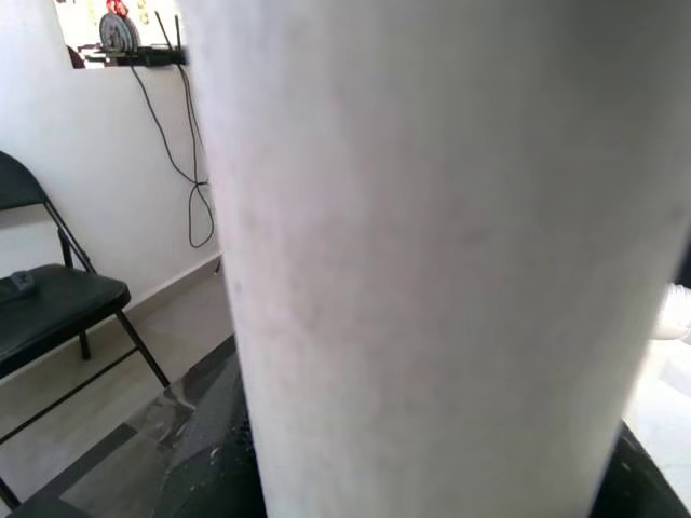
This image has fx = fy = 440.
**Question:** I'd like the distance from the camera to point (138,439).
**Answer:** 13.0 inches

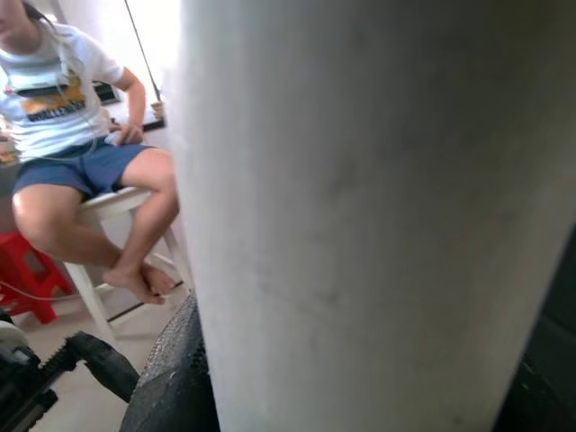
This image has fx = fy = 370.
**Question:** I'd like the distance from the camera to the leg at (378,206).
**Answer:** 1.8 inches

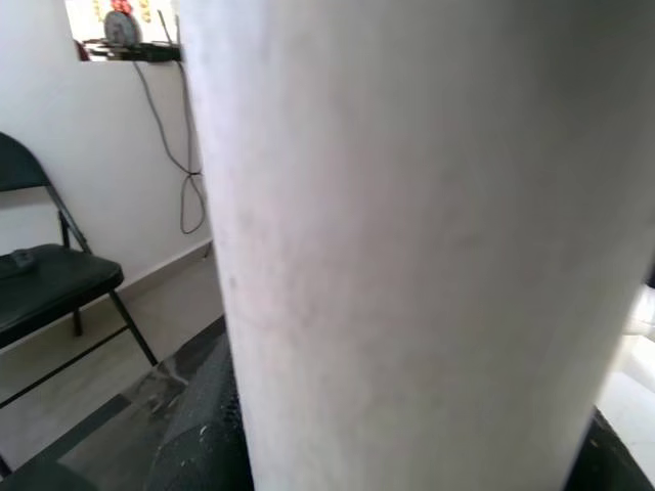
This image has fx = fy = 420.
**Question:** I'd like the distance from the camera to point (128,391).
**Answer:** 13.6 inches

